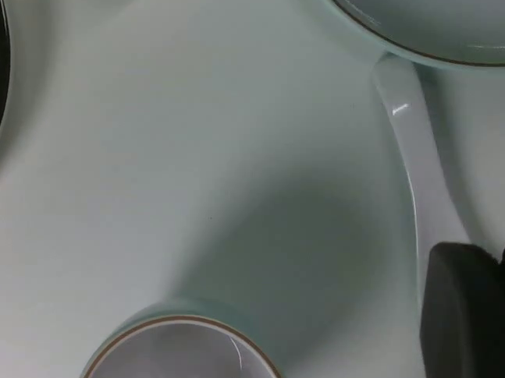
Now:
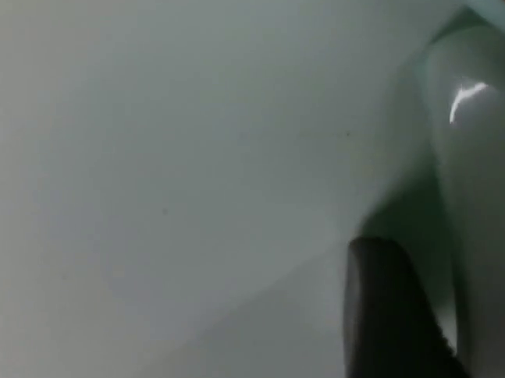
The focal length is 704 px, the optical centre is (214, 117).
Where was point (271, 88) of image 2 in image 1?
[317, 85]
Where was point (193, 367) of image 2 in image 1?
[304, 201]
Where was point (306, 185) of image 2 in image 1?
[337, 121]
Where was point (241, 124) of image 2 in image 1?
[308, 100]
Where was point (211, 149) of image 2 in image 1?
[298, 111]
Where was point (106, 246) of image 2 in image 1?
[264, 154]
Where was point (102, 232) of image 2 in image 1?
[262, 148]
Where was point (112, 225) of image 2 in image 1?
[265, 145]
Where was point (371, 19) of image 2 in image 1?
[350, 55]
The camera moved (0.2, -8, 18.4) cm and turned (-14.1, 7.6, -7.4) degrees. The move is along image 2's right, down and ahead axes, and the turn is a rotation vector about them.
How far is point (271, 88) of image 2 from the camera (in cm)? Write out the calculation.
In image 1: (317, 85)
Lens distortion: small
Without the rotation = (317, 85) rotated by (14.1, -7.6, 7.4) degrees = (240, -84)
Disparity in y = -84 − 88 = -172 px
Pixels from centre = -84 − 117 = -201 px
Depth = (focal length × move down − pixels from centre × move ahead) ÷ disparity = (704 × (-8) − (-201) × 18.4) ÷ (-172) = (-5632 − (-3698.4)) ÷ (-172) = -1933.6 ÷ (-172) = 11.2 cm
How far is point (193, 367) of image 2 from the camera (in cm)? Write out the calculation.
In image 1: (304, 201)
Lens distortion: small
Without the rotation = (304, 201) rotated by (14.1, -7.6, 7.4) degrees = (210, 32)
Disparity in y = 32 − 367 = -335 px
Pixels from centre = 32 − 117 = -85 px
Depth = (focal length × move down − pixels from centre × move ahead) ÷ disparity = (704 × (-8) − (-85) × 18.4) ÷ (-335) = (-5632 − (-1564)) ÷ (-335) = -4068 ÷ (-335) = 12.1 cm
